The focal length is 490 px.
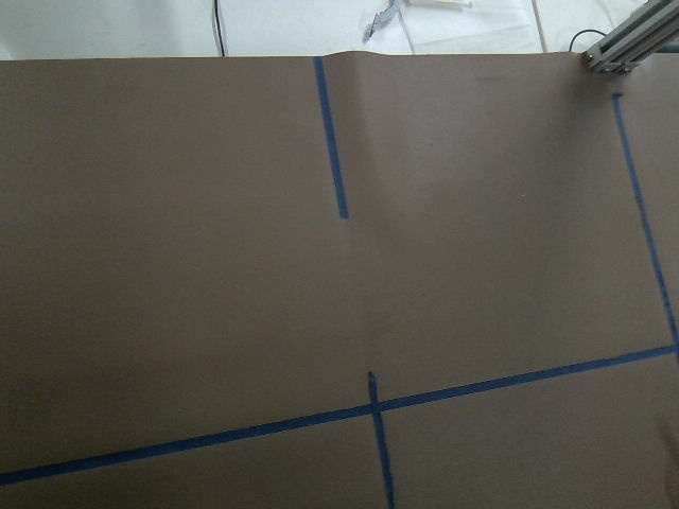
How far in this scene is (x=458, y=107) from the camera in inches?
23.64

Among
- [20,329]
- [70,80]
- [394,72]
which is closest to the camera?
[20,329]

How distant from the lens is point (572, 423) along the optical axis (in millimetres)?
568

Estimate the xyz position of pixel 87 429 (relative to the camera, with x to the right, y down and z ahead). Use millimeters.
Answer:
(-234, 160, 456)

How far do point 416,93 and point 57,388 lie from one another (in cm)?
49.3

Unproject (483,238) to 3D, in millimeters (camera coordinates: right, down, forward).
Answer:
(168, -23, 581)

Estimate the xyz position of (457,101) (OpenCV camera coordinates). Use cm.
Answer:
(14.3, -19.0, 60.1)

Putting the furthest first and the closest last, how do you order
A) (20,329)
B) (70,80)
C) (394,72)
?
1. (394,72)
2. (70,80)
3. (20,329)

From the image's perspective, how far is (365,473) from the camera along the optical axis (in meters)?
0.506

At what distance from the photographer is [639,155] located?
651 mm

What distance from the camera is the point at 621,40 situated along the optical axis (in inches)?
23.52

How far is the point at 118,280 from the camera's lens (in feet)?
1.585

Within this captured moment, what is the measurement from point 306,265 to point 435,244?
0.152 meters

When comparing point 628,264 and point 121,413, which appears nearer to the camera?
point 121,413

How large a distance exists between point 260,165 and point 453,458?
0.378m

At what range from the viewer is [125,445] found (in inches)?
18.16

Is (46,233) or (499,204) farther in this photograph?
(499,204)

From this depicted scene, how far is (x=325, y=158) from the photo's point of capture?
0.552 meters

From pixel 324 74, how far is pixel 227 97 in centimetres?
11.4

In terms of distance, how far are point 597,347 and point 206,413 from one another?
1.495 feet

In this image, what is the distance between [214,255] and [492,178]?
0.338m

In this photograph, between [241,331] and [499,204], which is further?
[499,204]

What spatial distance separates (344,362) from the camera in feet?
1.708
